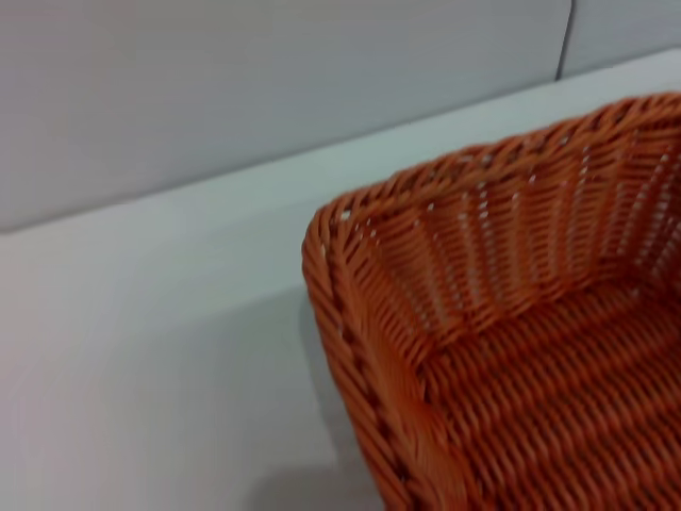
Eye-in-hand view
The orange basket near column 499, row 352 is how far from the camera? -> ~361 millimetres
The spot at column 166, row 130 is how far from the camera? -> ~428 millimetres
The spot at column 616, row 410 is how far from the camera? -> ~331 millimetres
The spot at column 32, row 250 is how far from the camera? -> ~437 millimetres
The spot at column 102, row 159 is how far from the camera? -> ~427 millimetres
